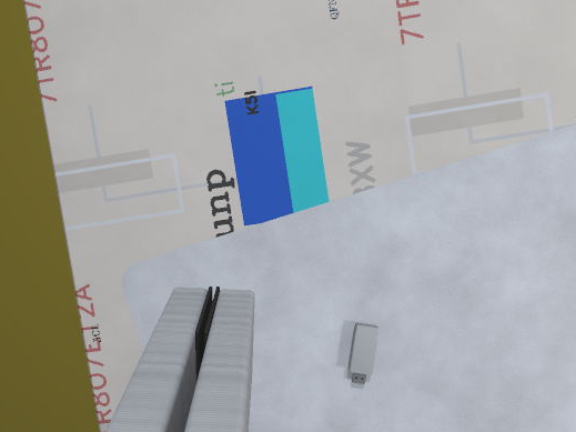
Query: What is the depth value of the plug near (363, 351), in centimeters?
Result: About 24.6 cm from the camera.
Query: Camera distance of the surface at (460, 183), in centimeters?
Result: The camera is 25.2 cm from the surface at (460, 183).
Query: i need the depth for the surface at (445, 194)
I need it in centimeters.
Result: It's 25.2 cm away.
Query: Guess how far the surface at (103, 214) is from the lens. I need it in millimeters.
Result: I'd say 248 mm.
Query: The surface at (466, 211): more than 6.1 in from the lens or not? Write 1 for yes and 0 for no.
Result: 1
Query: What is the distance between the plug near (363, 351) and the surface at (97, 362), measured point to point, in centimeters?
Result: The distance is about 16.8 cm.
